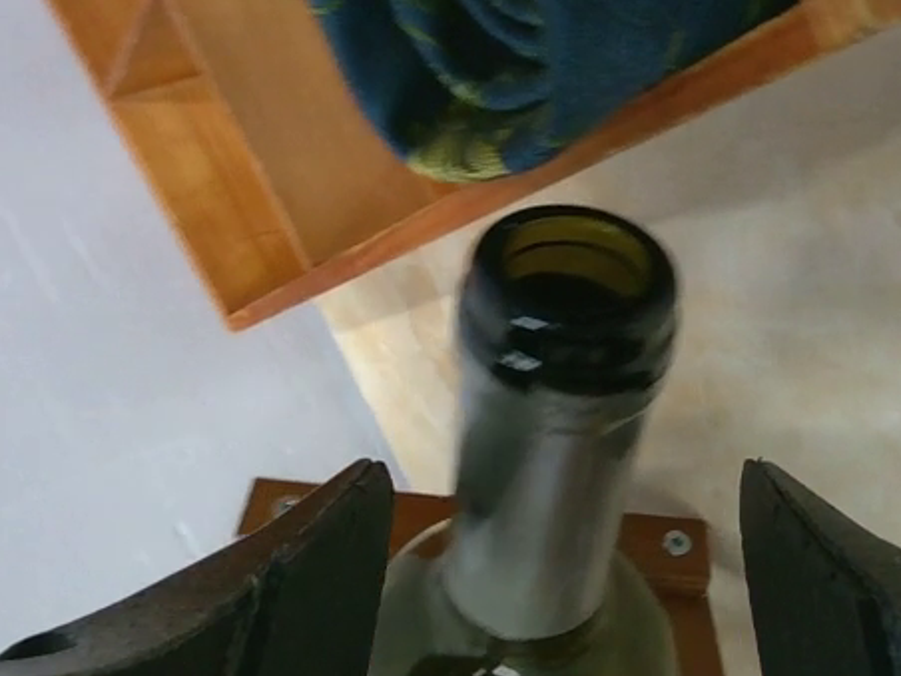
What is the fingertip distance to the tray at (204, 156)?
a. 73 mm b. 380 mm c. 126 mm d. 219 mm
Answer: d
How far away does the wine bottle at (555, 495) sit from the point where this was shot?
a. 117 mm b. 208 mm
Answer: a
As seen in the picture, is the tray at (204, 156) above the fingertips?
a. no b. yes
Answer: b
